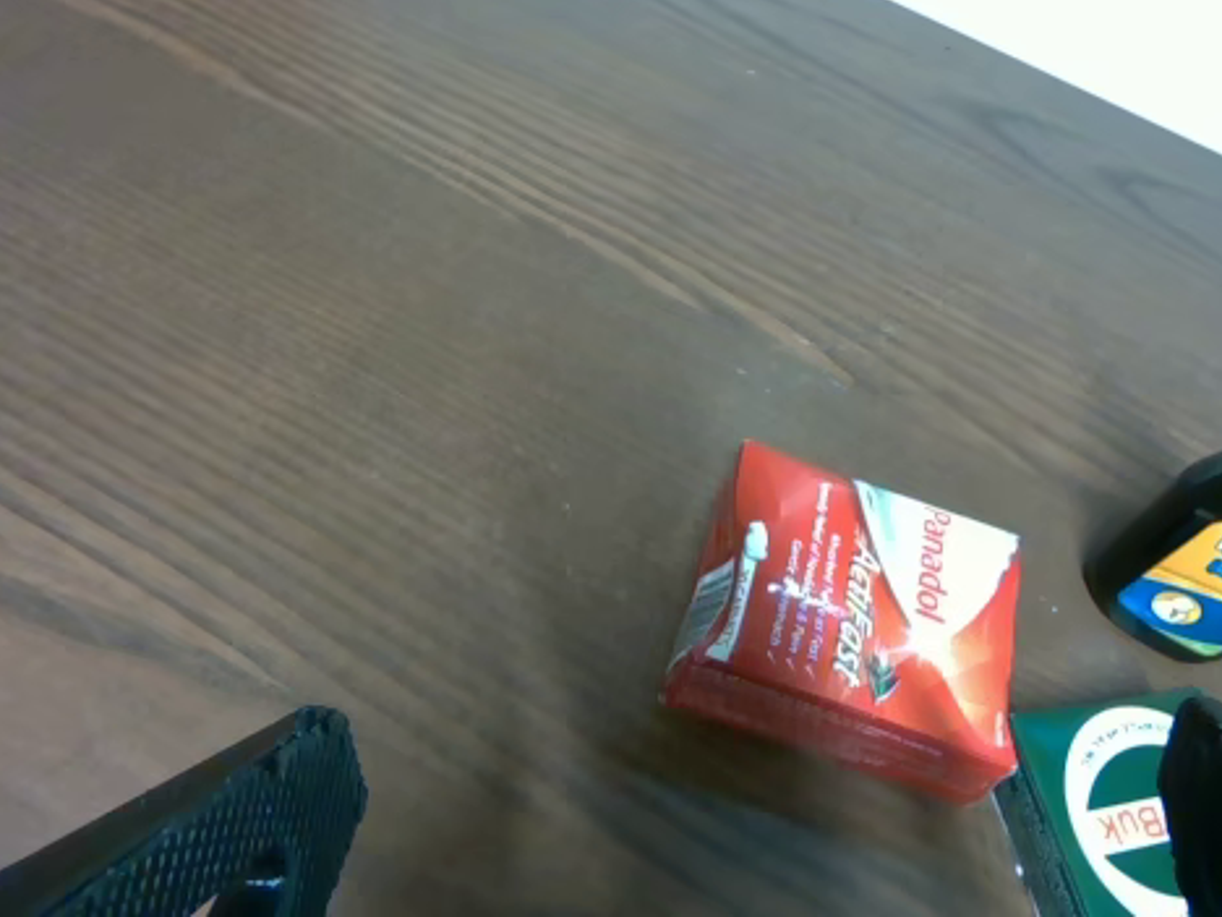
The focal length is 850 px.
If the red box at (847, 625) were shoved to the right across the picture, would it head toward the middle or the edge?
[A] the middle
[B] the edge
[B] the edge
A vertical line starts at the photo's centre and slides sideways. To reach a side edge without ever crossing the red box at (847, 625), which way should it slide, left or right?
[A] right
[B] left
[B] left
